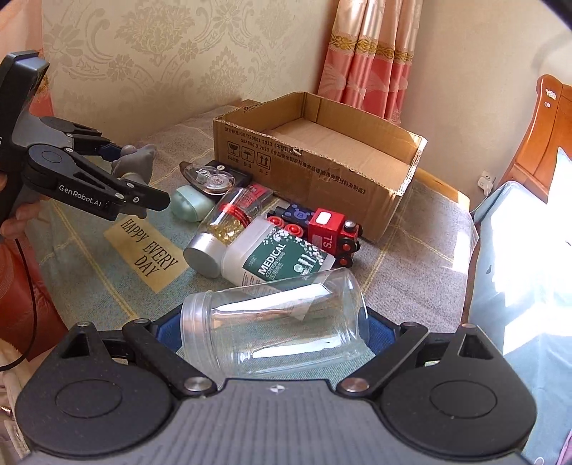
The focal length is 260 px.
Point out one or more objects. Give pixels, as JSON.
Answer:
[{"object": "clear jar", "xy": [275, 327]}]

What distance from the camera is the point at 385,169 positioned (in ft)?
1.361

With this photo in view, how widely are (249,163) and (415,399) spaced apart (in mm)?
327

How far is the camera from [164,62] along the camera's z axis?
1.208ft

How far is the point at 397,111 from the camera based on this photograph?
1.105 m

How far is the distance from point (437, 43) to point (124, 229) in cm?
150.4

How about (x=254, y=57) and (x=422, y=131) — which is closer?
(x=254, y=57)

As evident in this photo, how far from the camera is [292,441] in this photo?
40 millimetres

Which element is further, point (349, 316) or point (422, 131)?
point (422, 131)

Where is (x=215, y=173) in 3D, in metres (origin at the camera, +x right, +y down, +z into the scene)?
(-0.076, -0.089, 0.316)

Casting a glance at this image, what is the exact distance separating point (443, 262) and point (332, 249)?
17.2cm

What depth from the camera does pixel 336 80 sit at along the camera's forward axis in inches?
31.68

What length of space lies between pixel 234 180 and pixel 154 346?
262 millimetres

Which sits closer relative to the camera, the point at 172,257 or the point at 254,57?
the point at 172,257

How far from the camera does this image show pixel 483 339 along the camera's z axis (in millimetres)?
67

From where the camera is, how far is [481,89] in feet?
2.836

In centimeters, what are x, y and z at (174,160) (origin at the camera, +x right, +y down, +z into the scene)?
(-16.1, -13.4, 38.1)

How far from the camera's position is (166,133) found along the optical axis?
17.04 inches
